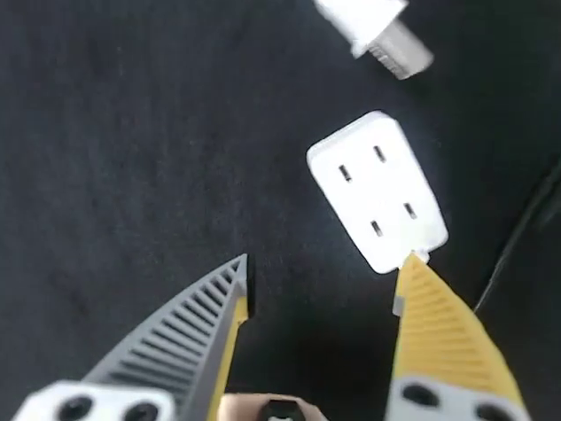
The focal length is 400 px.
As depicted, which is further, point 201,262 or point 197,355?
point 201,262

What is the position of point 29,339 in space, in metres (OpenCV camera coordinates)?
(-0.107, 0.055, 0.171)

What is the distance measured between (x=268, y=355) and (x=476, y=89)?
5.22 inches

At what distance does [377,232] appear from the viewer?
0.135 metres

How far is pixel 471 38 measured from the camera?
0.436 feet

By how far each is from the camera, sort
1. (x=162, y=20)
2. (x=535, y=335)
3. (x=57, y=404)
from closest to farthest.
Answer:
(x=57, y=404), (x=162, y=20), (x=535, y=335)

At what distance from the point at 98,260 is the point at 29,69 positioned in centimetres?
7.2

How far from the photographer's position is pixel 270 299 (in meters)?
0.166

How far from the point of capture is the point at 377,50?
0.406ft

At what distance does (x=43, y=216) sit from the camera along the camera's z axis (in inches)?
5.92

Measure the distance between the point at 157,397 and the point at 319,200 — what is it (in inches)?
3.74

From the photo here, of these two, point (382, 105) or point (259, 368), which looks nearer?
point (382, 105)

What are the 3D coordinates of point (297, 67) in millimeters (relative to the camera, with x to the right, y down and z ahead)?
(6, -48, 134)

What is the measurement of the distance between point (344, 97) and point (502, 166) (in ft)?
0.210

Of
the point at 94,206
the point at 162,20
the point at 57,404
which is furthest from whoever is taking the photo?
the point at 94,206

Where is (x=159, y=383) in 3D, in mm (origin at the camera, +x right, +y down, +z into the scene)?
(-24, 34, 80)

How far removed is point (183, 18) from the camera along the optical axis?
12.8cm

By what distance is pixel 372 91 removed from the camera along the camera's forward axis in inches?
5.42

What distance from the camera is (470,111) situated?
141mm

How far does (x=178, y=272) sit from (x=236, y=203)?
0.038 meters

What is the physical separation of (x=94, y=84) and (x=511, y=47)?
0.139 metres

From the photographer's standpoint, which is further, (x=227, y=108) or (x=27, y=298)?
(x=27, y=298)

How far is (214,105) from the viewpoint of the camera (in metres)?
0.138
